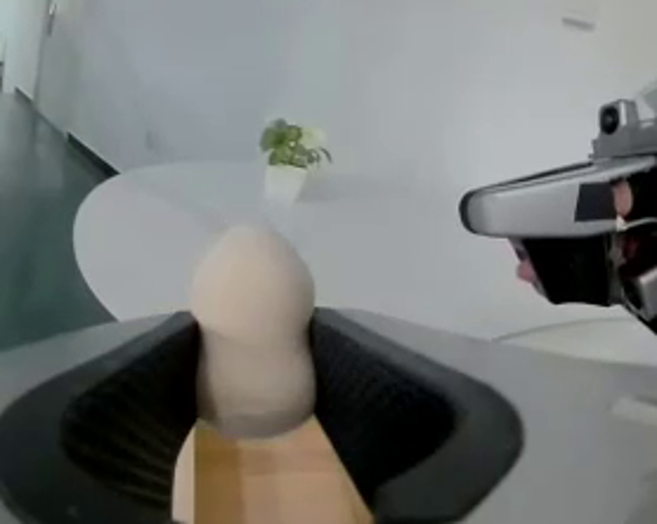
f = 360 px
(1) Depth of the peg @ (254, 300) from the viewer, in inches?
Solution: 4.5 in
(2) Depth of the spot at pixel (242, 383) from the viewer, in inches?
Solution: 4.6 in
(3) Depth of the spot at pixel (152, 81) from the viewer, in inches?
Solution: 63.0 in
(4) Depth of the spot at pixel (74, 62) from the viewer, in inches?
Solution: 78.5 in
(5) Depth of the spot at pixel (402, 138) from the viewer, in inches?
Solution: 43.7 in
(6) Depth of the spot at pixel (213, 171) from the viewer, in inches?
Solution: 25.2 in
